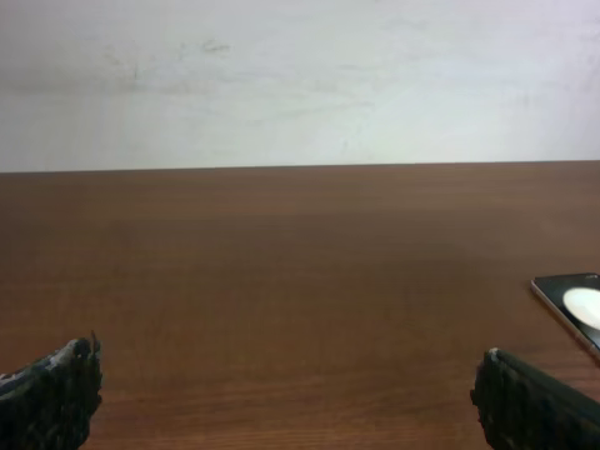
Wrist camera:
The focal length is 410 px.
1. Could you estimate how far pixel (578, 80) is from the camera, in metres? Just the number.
0.595
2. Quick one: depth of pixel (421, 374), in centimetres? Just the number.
29.9
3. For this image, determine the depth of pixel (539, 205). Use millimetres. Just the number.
525
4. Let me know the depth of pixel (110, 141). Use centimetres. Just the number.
58.2
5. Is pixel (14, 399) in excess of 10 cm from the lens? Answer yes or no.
no
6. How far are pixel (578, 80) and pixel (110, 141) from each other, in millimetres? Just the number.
689
